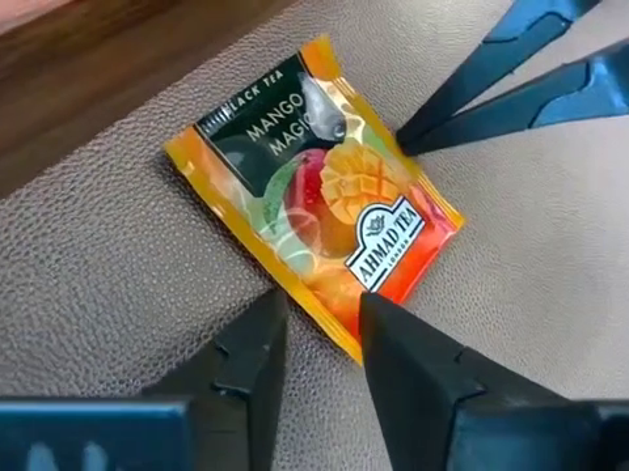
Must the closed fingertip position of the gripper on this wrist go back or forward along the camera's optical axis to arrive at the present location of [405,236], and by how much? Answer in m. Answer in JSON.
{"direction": "forward", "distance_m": 0.023}

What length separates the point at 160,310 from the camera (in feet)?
0.31

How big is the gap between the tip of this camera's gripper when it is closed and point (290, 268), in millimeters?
16

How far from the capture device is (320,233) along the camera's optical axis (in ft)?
0.39

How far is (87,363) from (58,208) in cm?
3.4

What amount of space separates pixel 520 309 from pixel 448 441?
4.01 inches

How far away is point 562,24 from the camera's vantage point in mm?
114

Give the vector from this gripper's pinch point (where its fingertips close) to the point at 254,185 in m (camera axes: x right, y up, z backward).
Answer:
(-0.020, 0.034, -0.003)

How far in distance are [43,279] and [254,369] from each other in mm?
53

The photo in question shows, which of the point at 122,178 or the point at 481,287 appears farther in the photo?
the point at 481,287

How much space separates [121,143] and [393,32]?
4.03 inches

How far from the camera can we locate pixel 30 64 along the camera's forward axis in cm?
9.0

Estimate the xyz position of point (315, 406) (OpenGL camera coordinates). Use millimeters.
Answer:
(0, -44, -108)

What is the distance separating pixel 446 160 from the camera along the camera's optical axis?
15.0cm

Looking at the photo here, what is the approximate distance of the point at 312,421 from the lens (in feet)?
0.35

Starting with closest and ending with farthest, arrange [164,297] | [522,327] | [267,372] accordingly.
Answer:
[267,372]
[164,297]
[522,327]

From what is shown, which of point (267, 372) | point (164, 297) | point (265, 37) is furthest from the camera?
point (265, 37)

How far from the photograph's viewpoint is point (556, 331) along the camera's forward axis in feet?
0.52

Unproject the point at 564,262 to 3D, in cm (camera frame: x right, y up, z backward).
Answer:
(9.6, -1.0, -16.8)

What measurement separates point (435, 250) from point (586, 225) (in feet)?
0.28

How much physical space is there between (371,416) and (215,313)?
52 mm

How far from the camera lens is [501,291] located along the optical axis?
0.15m

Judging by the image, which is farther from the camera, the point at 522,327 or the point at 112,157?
the point at 522,327

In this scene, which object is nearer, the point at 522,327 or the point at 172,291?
the point at 172,291

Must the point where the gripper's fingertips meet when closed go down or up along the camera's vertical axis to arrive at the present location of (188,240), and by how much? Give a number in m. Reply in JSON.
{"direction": "up", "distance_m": 0.019}

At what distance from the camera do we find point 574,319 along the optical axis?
164 millimetres

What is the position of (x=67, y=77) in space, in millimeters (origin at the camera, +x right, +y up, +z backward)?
(-57, 36, -94)
